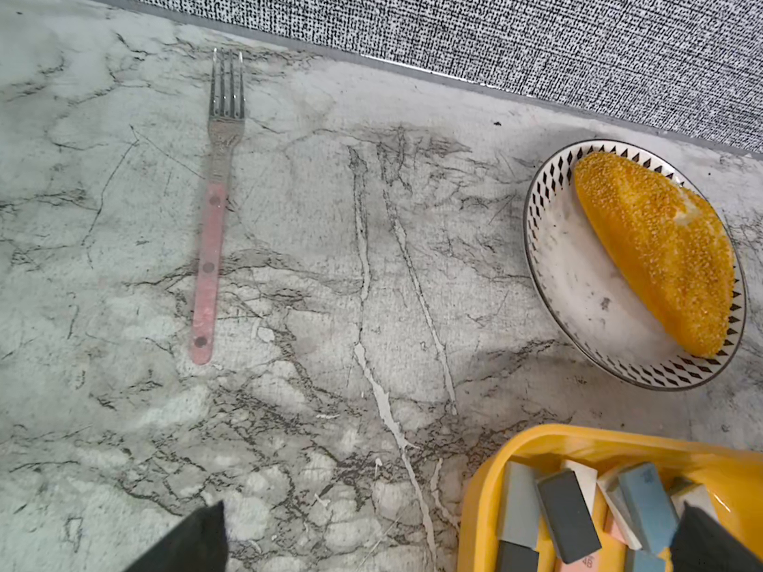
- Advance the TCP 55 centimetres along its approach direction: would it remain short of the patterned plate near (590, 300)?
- No.
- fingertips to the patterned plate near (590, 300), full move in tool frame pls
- 12.1 centimetres right, then 9.7 centimetres down, then 25.2 centimetres forward.
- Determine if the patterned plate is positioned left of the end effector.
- No.
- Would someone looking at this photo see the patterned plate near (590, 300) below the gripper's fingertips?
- No.
